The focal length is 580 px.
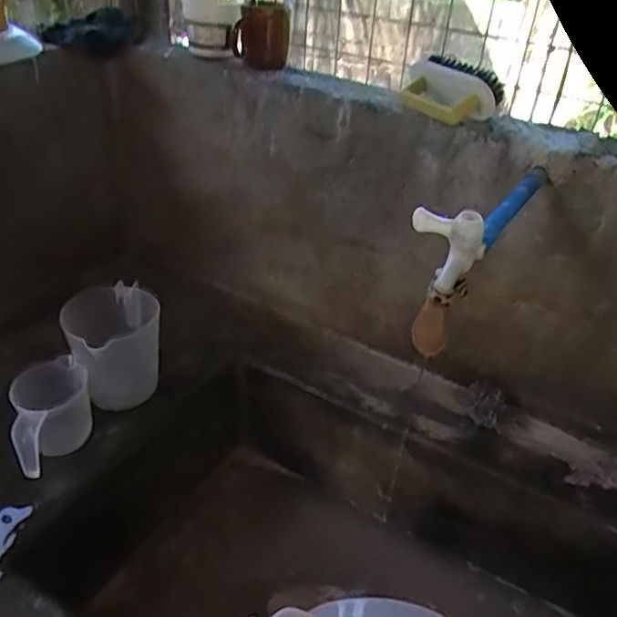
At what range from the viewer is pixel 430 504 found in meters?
0.853

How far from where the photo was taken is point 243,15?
0.856 m

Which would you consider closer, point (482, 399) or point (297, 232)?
point (482, 399)

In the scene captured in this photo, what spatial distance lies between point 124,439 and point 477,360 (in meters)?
0.515

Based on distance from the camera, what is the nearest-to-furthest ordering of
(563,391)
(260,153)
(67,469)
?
(67,469) < (563,391) < (260,153)

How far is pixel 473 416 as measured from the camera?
82.9 centimetres

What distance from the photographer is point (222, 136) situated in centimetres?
94.6

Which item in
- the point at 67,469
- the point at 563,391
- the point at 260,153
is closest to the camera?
the point at 67,469

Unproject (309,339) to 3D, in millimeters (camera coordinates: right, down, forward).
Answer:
(1, 50, 926)

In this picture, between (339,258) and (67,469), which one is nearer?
(67,469)

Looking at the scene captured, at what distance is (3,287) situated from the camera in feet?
3.011

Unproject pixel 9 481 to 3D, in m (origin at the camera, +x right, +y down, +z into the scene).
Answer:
(-0.356, 0.206, 0.690)

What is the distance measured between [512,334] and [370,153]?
321mm

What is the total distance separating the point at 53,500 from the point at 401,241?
561 millimetres

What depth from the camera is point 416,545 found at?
0.899 meters

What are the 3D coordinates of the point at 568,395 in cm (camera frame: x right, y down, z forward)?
(35.7, 12.0, 79.6)

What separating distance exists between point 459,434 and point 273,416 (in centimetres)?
31.5

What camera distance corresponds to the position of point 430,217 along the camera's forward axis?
0.523 meters

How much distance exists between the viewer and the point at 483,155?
2.364 ft

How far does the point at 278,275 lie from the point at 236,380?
19.1cm

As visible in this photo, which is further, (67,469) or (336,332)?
(336,332)

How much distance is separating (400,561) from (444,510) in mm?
127

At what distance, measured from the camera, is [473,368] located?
874 mm
